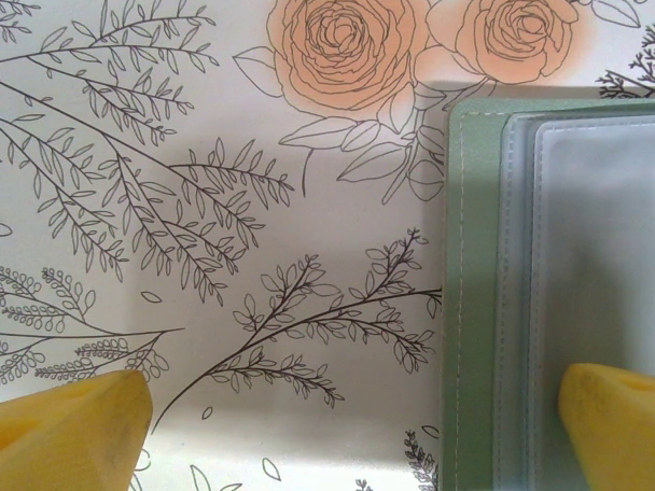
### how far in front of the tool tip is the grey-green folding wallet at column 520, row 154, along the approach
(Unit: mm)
About 21 millimeters.

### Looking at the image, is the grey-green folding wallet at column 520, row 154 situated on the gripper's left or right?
Right.

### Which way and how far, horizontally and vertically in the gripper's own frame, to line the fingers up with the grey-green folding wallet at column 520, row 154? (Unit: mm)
36 millimeters right / 47 millimeters up.

